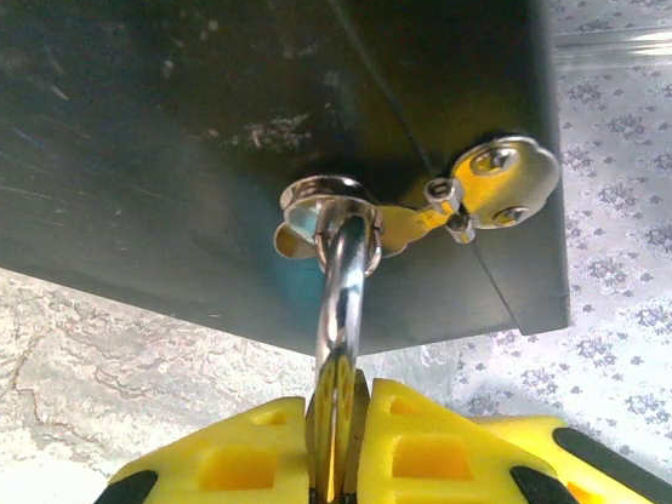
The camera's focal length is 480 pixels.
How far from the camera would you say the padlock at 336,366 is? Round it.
7 cm
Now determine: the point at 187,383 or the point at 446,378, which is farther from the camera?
the point at 446,378
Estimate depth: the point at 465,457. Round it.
7 cm
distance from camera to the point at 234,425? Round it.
8 cm
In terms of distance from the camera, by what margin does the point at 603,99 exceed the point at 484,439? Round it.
65 cm
